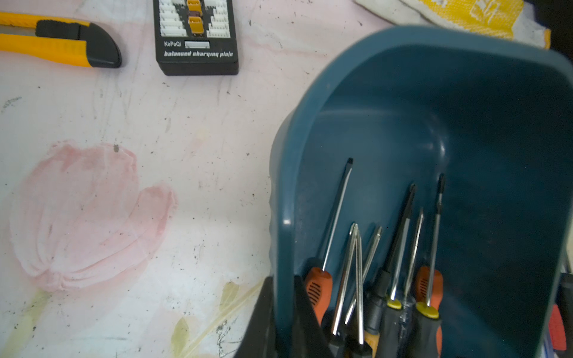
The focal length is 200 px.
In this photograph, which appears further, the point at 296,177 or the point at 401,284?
the point at 401,284

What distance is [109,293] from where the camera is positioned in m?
0.154

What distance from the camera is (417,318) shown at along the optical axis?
0.156 meters

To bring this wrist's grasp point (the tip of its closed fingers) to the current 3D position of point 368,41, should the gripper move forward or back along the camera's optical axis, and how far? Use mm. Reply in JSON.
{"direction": "back", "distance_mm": 19}

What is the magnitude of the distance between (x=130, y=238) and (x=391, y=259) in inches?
8.38

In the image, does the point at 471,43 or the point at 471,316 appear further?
the point at 471,316

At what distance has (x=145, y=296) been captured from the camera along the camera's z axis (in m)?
0.158

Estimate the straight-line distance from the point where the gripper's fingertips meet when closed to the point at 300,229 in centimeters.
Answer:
6.3

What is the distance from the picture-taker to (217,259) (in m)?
0.171

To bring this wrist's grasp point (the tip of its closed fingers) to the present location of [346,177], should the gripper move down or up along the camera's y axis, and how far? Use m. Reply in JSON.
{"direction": "up", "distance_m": 0.048}

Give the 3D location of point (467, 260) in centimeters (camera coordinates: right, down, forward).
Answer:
(14.5, 6.3, 15.8)

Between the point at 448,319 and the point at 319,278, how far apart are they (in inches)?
4.69

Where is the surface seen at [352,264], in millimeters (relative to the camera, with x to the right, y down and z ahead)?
(55, 68, 162)

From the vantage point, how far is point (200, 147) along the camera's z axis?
18.3 cm

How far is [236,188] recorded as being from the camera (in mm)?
183

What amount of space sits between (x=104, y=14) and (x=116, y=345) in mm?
264

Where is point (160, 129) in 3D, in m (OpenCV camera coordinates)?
(-0.109, -0.037, 0.179)

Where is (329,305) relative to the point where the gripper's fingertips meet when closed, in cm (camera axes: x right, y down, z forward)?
(3.7, 4.7, 6.4)

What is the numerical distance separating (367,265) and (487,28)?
31.5 centimetres

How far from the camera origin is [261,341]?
0.196 ft

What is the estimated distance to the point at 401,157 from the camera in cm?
16.7

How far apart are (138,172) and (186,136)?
0.158ft

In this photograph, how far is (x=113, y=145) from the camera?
17.0 cm

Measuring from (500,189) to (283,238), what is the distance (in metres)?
0.174

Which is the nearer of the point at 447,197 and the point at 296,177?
the point at 296,177
